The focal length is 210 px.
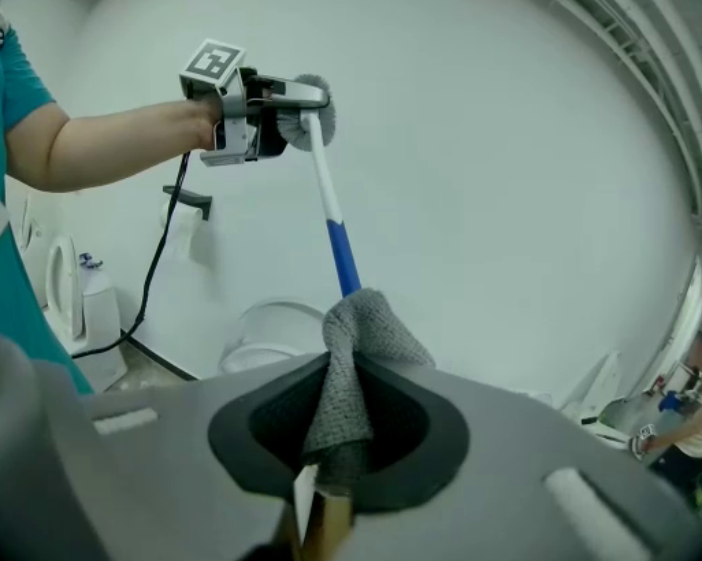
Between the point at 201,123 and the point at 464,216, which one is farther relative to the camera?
the point at 464,216

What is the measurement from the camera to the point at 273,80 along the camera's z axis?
0.178 m

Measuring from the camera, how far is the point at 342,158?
565 mm

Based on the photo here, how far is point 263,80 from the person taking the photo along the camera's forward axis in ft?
0.574

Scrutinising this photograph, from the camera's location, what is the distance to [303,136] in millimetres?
241

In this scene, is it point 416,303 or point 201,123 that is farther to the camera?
point 416,303

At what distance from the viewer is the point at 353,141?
1.785ft

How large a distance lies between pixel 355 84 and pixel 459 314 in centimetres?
87.9

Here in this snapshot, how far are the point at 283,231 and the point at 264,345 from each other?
0.384m

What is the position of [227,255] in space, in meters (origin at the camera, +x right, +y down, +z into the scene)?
(-0.463, -0.085, 0.707)

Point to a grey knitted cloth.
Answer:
(342, 397)

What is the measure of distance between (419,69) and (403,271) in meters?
0.687

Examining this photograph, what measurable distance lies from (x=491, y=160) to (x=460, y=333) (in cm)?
64.7

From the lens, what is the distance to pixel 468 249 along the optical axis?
64.7 cm

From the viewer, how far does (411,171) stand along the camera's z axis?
569 millimetres

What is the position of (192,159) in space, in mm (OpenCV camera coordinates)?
(-599, -431, 575)

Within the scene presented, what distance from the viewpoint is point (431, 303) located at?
72.3cm
